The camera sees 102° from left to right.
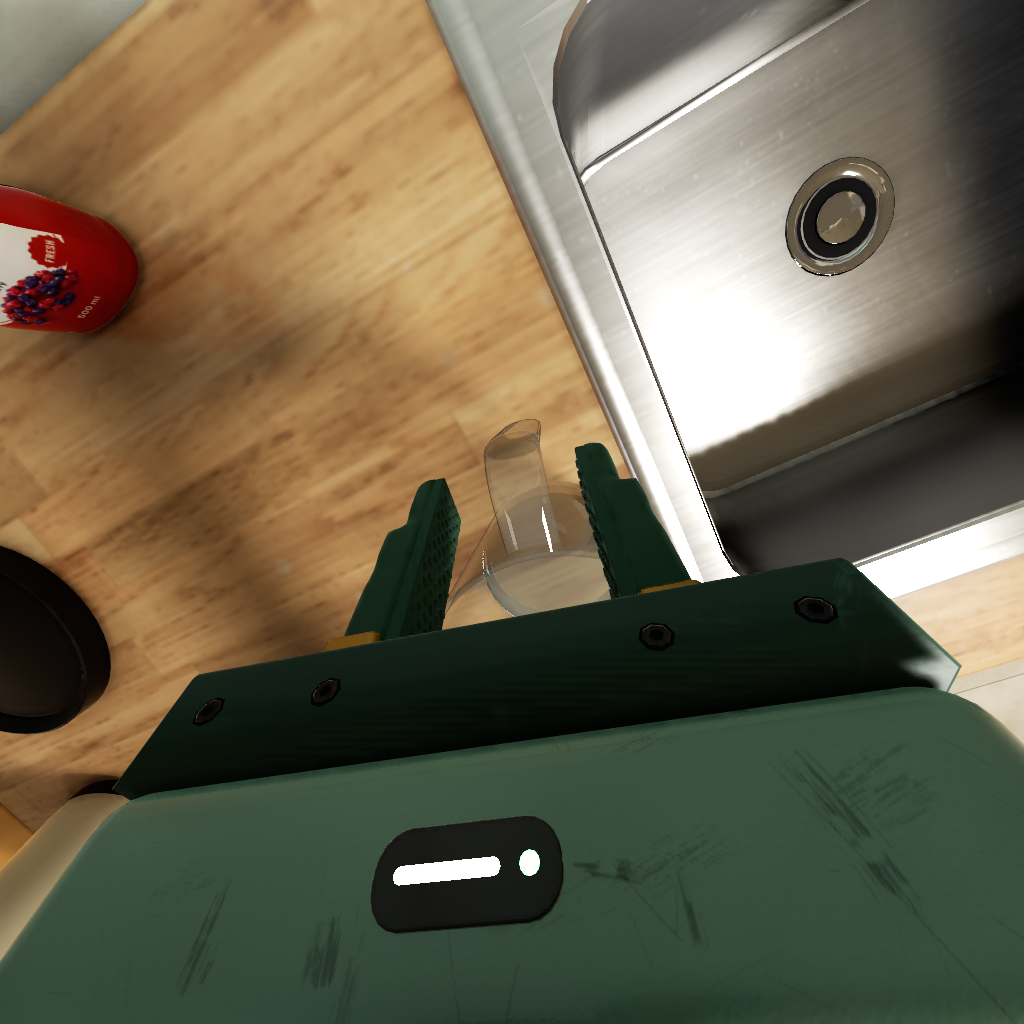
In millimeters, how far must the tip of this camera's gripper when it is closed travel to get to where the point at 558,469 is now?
141

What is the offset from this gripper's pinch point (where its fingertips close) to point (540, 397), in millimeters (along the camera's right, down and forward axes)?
(18, -66, 122)

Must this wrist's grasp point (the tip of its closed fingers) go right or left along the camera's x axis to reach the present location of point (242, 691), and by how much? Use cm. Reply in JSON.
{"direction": "left", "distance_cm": 4.6}

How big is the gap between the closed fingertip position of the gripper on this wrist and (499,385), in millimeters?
142

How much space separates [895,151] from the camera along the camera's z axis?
0.355m

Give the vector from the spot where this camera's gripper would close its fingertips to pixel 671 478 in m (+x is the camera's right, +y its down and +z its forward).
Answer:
(0.108, -0.013, 0.130)

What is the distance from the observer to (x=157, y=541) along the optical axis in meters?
0.328

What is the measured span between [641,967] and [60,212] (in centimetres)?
37.3

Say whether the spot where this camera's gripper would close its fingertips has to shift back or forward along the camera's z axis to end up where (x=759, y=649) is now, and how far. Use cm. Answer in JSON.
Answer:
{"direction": "back", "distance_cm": 10.0}

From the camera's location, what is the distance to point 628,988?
0.104 ft

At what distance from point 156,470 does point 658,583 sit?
14.73 inches

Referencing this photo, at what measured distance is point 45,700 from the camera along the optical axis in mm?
367

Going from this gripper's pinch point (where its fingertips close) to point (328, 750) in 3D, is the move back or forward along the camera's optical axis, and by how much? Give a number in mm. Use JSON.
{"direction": "back", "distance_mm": 97}

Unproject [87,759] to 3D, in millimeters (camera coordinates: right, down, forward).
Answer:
(-421, 245, 411)

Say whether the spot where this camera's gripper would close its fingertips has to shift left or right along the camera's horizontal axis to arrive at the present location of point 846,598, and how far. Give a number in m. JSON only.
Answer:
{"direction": "right", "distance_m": 0.043}

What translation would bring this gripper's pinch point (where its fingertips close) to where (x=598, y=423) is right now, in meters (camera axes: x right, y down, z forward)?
(0.057, -0.049, 0.124)

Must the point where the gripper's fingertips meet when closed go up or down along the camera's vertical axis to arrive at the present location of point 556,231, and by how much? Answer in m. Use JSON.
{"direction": "up", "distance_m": 0.154}

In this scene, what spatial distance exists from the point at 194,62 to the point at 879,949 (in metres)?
0.401

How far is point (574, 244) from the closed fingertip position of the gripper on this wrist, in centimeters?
17.7

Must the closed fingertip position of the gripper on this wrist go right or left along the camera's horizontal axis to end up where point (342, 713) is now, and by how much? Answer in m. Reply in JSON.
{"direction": "left", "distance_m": 0.026}
